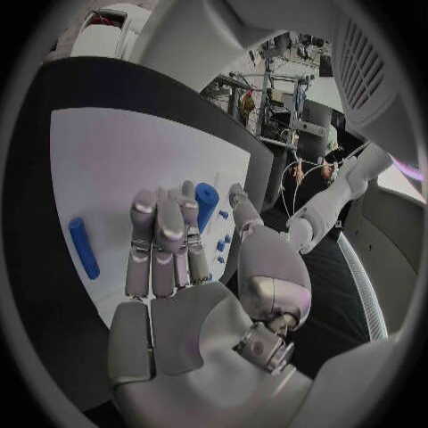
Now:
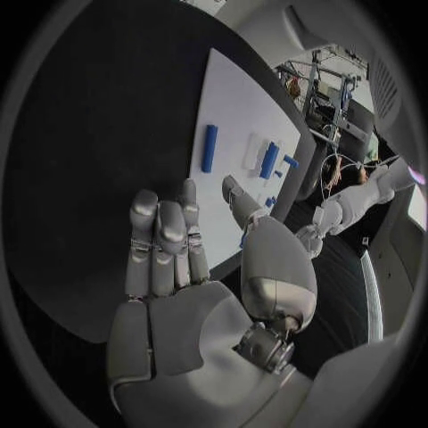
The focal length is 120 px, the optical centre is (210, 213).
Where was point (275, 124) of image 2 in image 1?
[204, 158]
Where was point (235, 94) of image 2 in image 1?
[110, 151]
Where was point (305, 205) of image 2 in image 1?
[273, 211]
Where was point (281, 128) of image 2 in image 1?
[216, 160]
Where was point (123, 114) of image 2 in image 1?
out of view
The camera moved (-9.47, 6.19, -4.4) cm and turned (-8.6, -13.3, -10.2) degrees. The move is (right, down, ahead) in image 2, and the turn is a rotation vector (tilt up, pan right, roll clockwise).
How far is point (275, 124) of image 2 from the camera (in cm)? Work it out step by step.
Match in image 1: (204, 158)
Lens distortion: too large to triangulate
Depth by eye ~ 21.0 cm
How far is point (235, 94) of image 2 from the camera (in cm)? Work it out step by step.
Match in image 1: (110, 151)
Lens distortion: too large to triangulate
Depth by eye ~ 13.3 cm
